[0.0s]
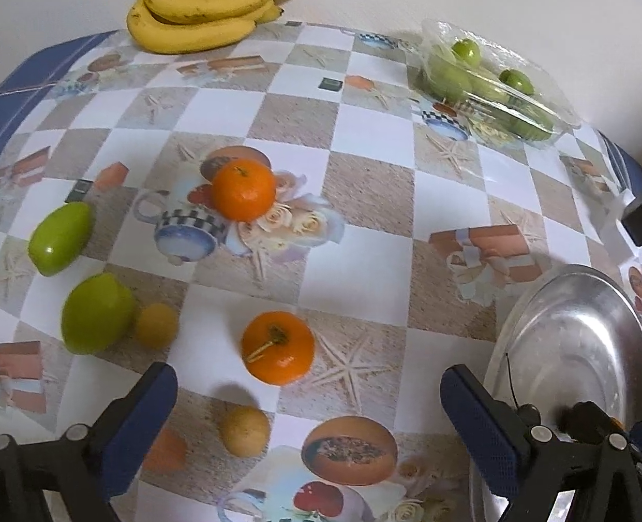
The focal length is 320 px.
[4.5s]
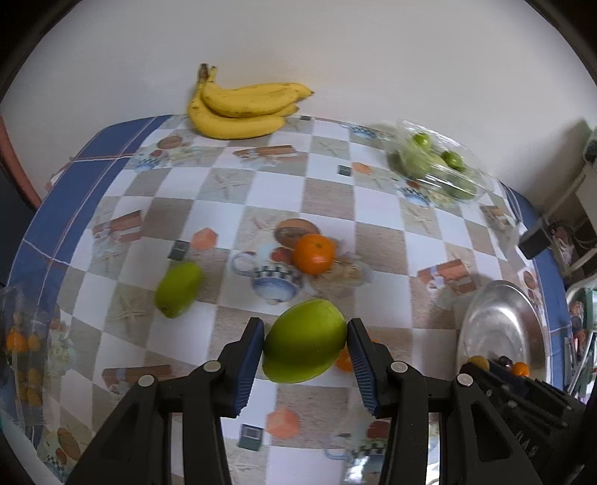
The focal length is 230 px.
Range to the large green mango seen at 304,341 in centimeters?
10.1
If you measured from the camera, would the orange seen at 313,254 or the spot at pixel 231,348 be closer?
spot at pixel 231,348
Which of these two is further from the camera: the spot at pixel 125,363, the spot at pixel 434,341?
spot at pixel 434,341
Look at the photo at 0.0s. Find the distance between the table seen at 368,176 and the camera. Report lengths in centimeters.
22.3
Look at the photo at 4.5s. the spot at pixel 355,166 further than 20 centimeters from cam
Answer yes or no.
yes
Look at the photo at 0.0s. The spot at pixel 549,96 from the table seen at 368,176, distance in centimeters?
29.5
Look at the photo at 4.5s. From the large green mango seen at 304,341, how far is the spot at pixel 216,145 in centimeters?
33.6
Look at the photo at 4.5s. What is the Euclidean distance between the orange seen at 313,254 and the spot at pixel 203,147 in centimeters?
26.2
